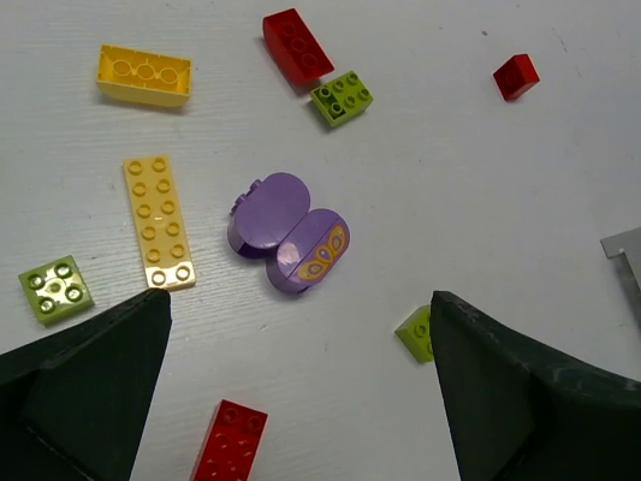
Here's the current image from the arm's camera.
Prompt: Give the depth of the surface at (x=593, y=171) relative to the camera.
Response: 50.1 cm

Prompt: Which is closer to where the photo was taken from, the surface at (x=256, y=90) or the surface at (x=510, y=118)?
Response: the surface at (x=256, y=90)

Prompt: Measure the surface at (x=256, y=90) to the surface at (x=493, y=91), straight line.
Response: 24.9 cm

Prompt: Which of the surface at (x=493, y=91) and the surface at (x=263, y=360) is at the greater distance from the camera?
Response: the surface at (x=493, y=91)

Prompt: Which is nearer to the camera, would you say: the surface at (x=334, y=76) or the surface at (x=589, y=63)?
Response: the surface at (x=334, y=76)

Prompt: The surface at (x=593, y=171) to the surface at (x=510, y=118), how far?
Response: 11.1 cm

